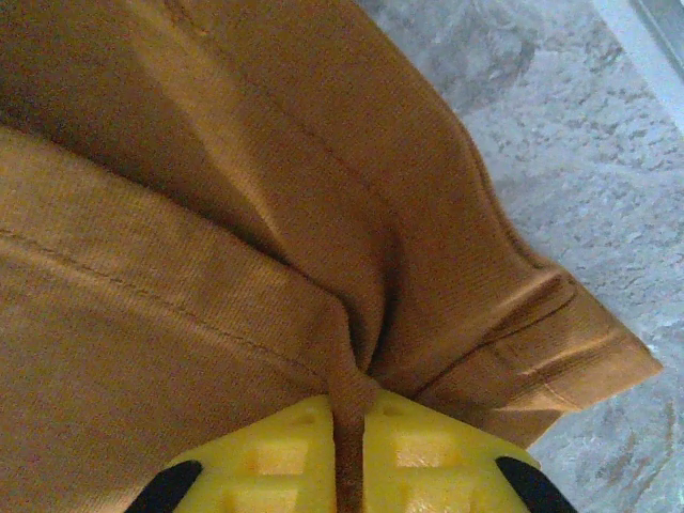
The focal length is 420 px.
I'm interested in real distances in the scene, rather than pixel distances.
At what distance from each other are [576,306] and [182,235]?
0.257 ft

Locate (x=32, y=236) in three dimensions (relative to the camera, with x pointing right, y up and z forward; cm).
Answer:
(-5.7, 0.4, 7.5)

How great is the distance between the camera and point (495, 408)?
0.289ft

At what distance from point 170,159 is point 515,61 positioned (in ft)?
0.215

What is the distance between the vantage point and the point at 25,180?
73 mm

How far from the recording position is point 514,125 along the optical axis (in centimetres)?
7.9

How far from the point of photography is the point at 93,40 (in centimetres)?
6.9

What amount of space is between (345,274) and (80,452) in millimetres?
72

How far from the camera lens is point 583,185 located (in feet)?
0.277

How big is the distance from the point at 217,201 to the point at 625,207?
0.083 m

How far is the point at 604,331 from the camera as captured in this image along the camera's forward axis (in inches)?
3.33

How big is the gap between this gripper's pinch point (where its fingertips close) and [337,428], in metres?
0.015

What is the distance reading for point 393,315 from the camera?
0.087 meters

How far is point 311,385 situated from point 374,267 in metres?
0.029

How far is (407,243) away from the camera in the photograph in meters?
0.083

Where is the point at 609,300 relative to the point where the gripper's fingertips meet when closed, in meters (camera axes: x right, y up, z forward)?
(0.060, 0.025, 0.001)

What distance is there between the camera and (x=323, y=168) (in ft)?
0.257

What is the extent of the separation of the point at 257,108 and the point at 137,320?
0.047 meters

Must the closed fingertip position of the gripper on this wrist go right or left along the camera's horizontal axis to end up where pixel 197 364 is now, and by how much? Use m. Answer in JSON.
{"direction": "left", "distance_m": 0.032}

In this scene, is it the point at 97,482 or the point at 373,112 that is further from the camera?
the point at 97,482

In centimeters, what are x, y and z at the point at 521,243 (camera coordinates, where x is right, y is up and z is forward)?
(3.4, 0.3, 8.0)

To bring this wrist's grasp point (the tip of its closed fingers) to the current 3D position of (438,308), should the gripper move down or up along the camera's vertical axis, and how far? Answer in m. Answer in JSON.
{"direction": "up", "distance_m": 0.025}

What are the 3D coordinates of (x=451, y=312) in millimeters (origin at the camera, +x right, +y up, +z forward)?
(21, -11, 82)
